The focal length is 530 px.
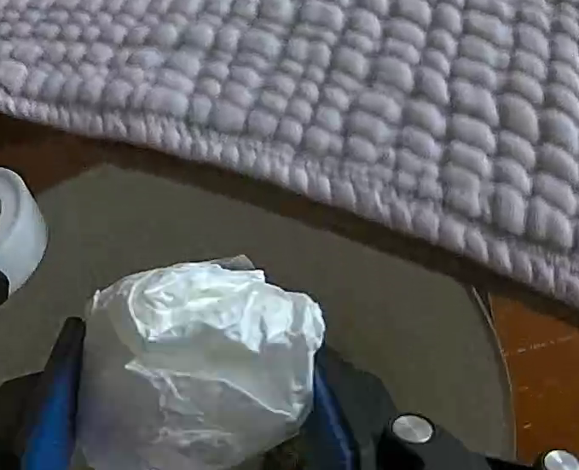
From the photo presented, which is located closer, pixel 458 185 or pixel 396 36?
pixel 458 185

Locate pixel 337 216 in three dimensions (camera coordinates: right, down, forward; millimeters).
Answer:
(12, -5, 129)

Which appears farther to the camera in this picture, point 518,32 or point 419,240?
point 518,32

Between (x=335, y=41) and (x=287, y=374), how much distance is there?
10.0cm

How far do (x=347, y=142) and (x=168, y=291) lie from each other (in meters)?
0.062

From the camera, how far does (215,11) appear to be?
162mm

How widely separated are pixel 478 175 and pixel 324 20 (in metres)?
0.068

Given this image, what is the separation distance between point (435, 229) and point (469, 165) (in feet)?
0.065

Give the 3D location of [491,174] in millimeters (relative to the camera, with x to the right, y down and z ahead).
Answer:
(51, -14, 124)

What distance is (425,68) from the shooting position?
0.140 m

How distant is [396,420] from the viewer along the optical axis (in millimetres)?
83

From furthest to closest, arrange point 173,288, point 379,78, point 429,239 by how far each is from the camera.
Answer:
point 379,78 → point 429,239 → point 173,288

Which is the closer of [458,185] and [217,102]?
[458,185]

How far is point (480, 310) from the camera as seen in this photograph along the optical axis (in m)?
0.190

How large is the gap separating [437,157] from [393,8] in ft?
0.185

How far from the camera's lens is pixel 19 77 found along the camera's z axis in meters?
0.162

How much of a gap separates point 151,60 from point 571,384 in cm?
89.2

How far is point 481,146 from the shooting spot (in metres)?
0.128

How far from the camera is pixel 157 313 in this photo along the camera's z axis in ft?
0.311

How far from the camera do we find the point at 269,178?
0.433 ft

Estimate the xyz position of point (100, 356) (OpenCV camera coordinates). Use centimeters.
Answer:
(-3.6, 2.4, 9.5)

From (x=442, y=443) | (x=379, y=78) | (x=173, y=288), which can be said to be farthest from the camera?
(x=379, y=78)

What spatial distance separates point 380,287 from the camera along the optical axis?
0.214m
